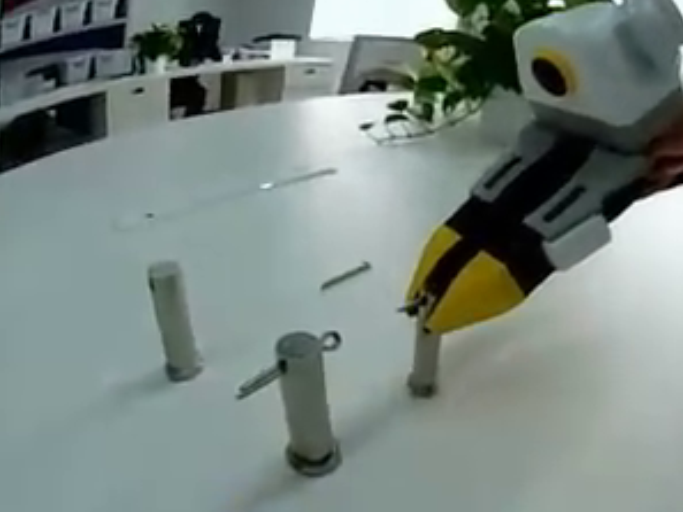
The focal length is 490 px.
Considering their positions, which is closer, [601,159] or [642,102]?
[642,102]

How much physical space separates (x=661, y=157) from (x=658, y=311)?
19.2 centimetres

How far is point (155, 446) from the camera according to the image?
22.8 centimetres

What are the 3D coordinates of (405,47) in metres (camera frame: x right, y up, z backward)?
(0.230, 0.992, -2.169)

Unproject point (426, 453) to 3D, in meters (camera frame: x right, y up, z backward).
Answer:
(0.038, -0.095, -0.218)

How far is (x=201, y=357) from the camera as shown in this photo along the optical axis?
0.290 metres

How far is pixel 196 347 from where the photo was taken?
28.4 centimetres

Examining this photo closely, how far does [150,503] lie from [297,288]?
0.201 metres

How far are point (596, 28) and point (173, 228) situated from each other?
41.8 centimetres

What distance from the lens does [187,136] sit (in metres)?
0.887

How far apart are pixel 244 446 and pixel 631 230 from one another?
0.490m

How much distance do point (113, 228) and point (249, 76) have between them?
3.296 m

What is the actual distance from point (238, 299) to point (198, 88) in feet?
12.405

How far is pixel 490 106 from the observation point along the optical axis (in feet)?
2.826

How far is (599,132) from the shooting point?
0.206m

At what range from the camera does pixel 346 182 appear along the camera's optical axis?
1.986 feet

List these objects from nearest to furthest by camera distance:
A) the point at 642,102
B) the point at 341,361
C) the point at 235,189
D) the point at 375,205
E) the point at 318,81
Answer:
1. the point at 642,102
2. the point at 341,361
3. the point at 375,205
4. the point at 235,189
5. the point at 318,81

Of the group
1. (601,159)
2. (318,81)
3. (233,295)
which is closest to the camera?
(601,159)

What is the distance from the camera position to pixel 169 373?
280 mm

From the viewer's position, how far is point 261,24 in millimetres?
4864

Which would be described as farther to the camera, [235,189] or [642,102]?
[235,189]

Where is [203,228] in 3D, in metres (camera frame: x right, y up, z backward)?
(-0.140, 0.031, -0.478)

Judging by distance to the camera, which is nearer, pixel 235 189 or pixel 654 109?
pixel 654 109
